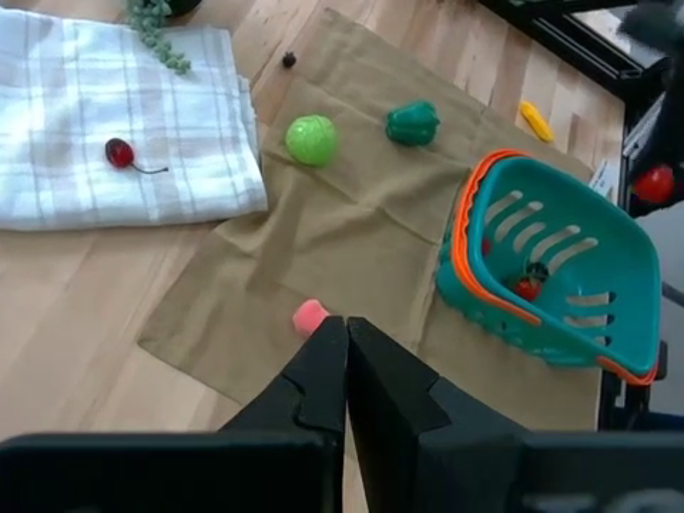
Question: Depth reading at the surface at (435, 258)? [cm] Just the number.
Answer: 49.5

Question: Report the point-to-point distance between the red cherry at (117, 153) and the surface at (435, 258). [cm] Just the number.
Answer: 32.2

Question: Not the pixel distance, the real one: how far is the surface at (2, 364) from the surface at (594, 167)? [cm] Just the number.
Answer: 71.7

